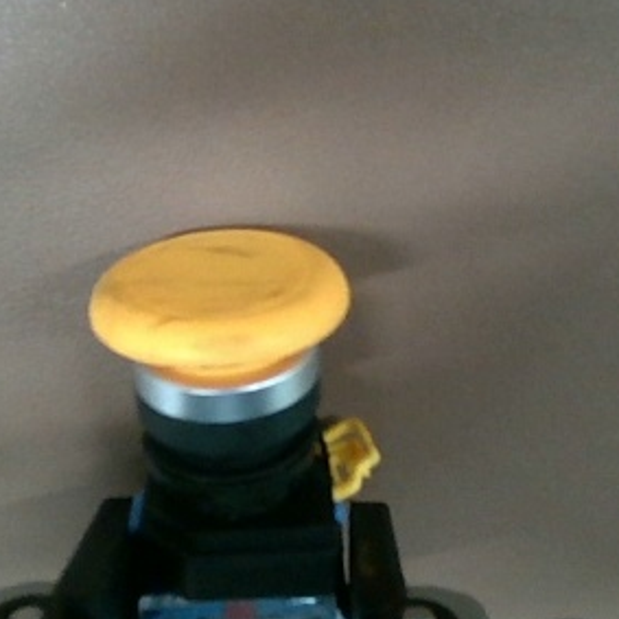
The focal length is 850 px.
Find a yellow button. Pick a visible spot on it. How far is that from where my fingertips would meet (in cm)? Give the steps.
Where the fingertips would meet: pixel (251, 552), depth ≈ 16.4 cm
Yellow button: pixel (217, 307), depth ≈ 12.1 cm
Forward = object depth - fingertip depth = 12.1 - 16.4 = -4.3 cm
Right of the fingertips ≈ -0.2 cm
Down from the fingertips ≈ -5.1 cm
Total distance = sqrt(forward^2 + right^2 + down^2) = sqrt((-4.3)^2 + (-0.2)^2 + (-5.1)^2) = 6.7 cm
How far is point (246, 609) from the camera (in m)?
0.135
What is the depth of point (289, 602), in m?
0.134
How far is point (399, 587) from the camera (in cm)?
12.6
